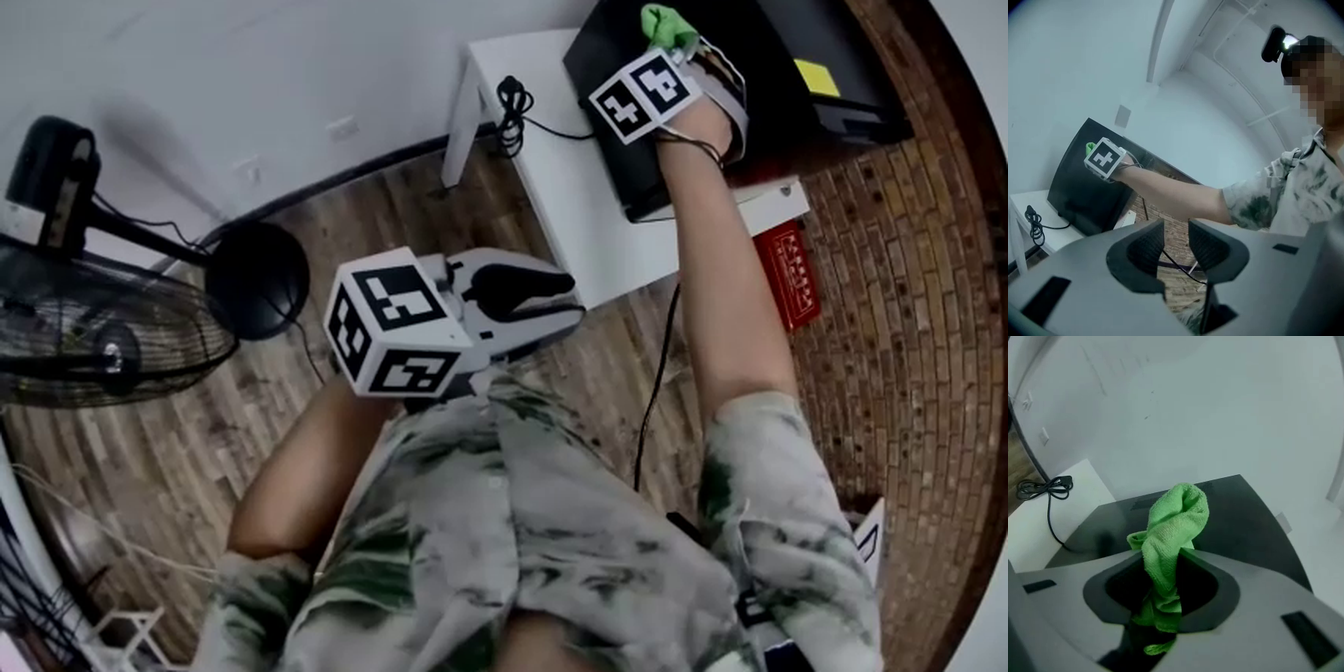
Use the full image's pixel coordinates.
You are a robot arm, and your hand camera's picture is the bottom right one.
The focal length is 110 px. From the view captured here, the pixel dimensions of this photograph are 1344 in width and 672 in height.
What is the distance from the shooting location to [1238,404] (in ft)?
0.961

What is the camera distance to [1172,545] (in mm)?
94

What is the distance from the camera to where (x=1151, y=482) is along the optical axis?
532mm

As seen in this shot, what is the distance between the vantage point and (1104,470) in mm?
496

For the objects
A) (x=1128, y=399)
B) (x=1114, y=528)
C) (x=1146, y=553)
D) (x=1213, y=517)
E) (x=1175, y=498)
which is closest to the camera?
(x=1146, y=553)

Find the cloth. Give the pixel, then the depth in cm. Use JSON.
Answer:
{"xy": [1177, 520], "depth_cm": 10.2}

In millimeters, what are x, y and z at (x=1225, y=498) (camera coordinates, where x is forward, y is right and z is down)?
(194, 87, -8)

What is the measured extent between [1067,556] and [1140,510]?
214 mm

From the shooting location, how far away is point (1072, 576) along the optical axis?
4.3 centimetres

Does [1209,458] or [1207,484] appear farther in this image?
[1209,458]

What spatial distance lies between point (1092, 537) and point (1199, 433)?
477mm

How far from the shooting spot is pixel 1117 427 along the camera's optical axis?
36.6 cm

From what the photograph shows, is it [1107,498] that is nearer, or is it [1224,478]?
[1224,478]

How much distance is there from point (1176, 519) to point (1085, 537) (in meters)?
0.263

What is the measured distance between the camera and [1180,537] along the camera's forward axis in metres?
0.098

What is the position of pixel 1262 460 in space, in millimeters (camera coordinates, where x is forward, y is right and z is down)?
(424, 384, -184)

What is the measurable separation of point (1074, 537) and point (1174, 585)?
0.319 m

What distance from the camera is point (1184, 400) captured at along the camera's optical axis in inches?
12.06
